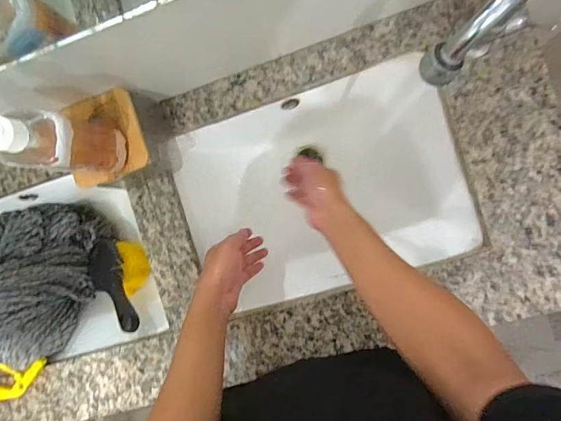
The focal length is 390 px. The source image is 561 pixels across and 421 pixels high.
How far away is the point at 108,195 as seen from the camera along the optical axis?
0.785 meters

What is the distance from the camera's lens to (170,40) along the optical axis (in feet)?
2.316

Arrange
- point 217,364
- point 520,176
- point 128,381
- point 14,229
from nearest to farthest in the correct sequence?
point 217,364 → point 520,176 → point 128,381 → point 14,229

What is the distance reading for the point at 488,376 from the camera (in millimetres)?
368

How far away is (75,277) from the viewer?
27.82 inches

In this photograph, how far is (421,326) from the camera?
413mm

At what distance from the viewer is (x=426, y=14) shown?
538 mm

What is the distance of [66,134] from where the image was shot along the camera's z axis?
0.391m

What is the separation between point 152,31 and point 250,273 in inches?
18.11

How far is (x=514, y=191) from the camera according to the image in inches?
20.97

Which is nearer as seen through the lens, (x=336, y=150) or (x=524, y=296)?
(x=524, y=296)

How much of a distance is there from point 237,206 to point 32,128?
15.29 inches

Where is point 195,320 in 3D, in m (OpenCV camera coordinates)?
(-0.101, 0.131, 0.461)

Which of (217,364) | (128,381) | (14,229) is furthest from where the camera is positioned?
(14,229)

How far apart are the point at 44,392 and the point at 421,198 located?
2.316 feet

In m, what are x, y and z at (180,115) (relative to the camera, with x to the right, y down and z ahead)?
(-0.153, -0.146, 0.598)

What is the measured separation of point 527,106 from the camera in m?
0.526

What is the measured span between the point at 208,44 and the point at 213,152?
0.206 meters

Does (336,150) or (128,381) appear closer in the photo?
(128,381)

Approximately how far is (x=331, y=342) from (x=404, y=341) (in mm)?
168

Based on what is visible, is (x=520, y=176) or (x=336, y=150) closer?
(x=520, y=176)

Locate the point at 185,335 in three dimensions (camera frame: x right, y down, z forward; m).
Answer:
(-0.111, 0.146, 0.455)

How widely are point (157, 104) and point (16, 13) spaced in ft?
0.713
